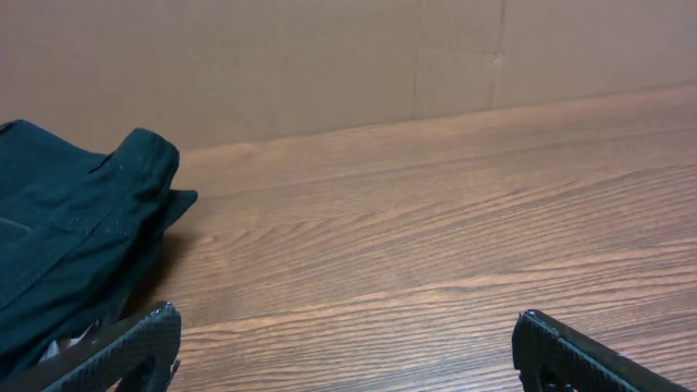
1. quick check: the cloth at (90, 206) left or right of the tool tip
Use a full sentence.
The cloth at (90, 206) is positioned to the gripper's left.
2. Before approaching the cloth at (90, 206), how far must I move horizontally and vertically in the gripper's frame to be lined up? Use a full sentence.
The alignment correction needed for the cloth at (90, 206) in the gripper's own frame is 19.1 cm to the left and 4.8 cm down.
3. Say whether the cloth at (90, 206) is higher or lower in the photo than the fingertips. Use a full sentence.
The cloth at (90, 206) is higher in the photo.
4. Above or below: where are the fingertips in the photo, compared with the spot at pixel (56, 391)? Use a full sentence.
In the photo, the fingertips are above the spot at pixel (56, 391).
